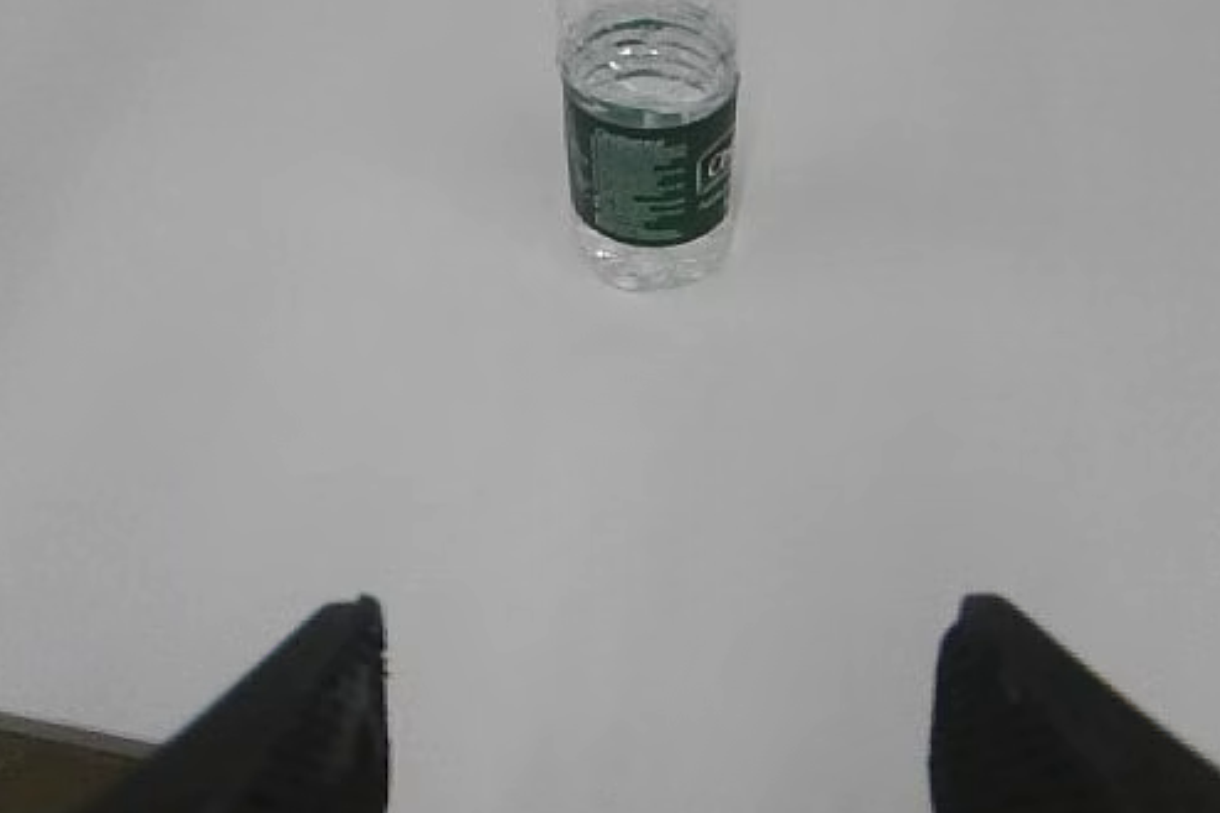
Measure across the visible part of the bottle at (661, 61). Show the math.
Real span ≈ 5.8 cm
Endpoints: (559, 61), (739, 61)
Apparent span = 739 - 559 = 180 px
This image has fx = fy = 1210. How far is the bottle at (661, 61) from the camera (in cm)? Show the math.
Distance = focal length × real span / apparent span = 1210 × 5.8 / 180 = 39.0 cm
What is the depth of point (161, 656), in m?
0.367
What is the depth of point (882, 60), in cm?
53.4
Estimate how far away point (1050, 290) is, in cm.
45.3
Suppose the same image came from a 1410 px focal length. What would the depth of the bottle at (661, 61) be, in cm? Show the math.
Distance = focal length × real span / apparent span = 1410 × 5.8 / 180 = 45.4 cm
